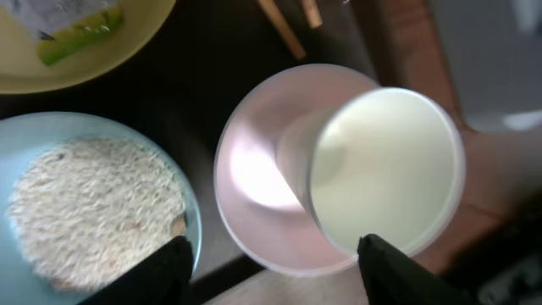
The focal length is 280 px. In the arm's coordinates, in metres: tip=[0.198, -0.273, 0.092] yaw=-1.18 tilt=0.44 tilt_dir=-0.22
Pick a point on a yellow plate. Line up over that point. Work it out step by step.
Yellow plate: at (27, 77)
Where the gripper would land: (241, 201)
Gap right in the image ≈ -0.110 m
Gap up in the image ≈ 0.068 m
Image right, in the arm's axes = (cos(yaw), sin(yaw)) = (cos(-1.18), sin(-1.18)) = (0.381, -0.925)
Image up, in the arm's axes = (-sin(yaw), cos(yaw)) = (0.925, 0.381)
Move = gap right * image right + gap up * image up = -0.110 * (0.381, -0.925) + 0.068 * (0.925, 0.381) = (0.021, 0.128) m
New position = tip + move = (0.198, -0.273) + (0.021, 0.128) = (0.219, -0.145) m
Length of the move = sqrt(0.021^2 + 0.128^2) = 0.130 m
Lined up before the move (within 0.02 m)? 0.130 >= 0.02, so no
